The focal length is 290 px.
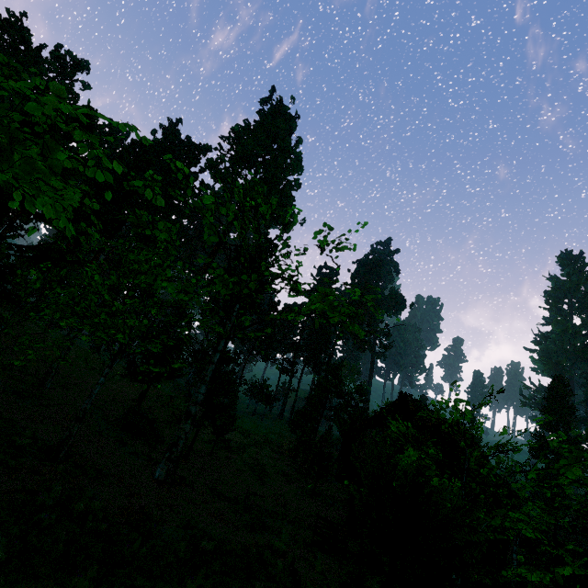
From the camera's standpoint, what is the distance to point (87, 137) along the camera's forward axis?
2588mm

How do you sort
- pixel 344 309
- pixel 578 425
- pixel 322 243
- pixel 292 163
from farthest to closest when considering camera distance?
pixel 578 425
pixel 292 163
pixel 322 243
pixel 344 309

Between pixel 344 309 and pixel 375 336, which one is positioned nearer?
pixel 344 309

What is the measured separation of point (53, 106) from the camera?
2.64 meters

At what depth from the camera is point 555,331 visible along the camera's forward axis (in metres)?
79.2

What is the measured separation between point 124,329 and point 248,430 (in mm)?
29750

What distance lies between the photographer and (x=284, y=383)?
73125mm

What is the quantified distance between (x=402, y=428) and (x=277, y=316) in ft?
24.4

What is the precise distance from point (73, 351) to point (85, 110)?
1328 inches

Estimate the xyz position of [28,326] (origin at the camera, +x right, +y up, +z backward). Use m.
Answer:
(-22.65, -2.78, -25.03)

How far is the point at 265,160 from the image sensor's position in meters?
50.7

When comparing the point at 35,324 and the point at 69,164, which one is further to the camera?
the point at 35,324

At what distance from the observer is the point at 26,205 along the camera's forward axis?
2438 mm

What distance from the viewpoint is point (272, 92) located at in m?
55.4

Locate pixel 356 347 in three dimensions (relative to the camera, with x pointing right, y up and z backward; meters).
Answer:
(14.98, -12.98, -71.00)

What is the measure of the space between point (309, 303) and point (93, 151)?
35.8 feet

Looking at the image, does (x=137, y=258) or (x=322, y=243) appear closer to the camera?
(x=322, y=243)

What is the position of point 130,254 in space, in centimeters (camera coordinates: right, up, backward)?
(-766, 188, -1380)

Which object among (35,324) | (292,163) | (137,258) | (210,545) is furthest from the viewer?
(292,163)

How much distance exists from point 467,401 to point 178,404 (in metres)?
32.1

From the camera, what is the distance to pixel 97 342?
391 inches

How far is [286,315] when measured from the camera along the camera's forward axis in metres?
11.4

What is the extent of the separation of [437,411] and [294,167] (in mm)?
53240
